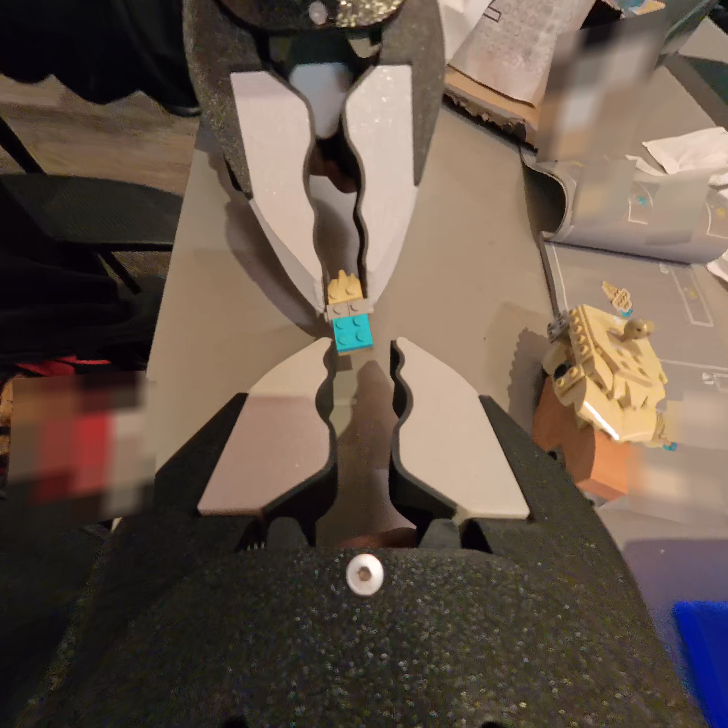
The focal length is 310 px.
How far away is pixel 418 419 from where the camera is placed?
0.086m

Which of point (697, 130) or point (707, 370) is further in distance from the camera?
point (697, 130)

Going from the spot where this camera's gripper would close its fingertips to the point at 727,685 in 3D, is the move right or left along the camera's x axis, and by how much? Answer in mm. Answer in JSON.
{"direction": "right", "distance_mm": 135}

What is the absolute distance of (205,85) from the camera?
11.0 centimetres

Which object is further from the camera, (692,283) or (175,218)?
(175,218)

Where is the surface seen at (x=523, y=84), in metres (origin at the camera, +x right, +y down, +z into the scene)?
(0.161, -0.281, 0.307)

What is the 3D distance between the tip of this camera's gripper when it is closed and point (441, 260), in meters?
0.117

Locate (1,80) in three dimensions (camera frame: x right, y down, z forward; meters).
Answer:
(-1.710, -1.339, 1.441)

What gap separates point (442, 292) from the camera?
211mm

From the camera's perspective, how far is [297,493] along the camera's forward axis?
6.6cm

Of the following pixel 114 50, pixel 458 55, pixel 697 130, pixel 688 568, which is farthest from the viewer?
pixel 697 130

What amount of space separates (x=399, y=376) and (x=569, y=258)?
0.212 m

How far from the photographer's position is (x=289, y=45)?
4.35 inches

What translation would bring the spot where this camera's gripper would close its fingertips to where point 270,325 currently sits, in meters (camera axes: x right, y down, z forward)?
(-0.056, -0.014, 0.040)

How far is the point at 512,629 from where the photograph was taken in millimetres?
44

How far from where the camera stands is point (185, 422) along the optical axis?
0.510 feet

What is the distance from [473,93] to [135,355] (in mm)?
408

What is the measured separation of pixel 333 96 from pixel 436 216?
12.6cm

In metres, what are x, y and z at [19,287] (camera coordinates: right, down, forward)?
(-0.204, -0.045, 0.180)

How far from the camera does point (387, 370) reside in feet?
0.595

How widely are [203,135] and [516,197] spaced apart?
26.1 cm

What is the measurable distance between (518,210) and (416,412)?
24.8cm

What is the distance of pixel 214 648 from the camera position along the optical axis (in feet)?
0.137

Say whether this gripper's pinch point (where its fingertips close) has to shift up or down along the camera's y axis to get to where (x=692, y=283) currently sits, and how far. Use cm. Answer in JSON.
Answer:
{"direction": "up", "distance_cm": 5.4}

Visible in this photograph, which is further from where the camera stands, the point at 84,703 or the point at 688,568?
the point at 688,568

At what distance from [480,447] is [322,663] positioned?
5.4 centimetres

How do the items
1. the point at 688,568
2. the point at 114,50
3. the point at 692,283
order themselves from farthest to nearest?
the point at 692,283 > the point at 114,50 > the point at 688,568
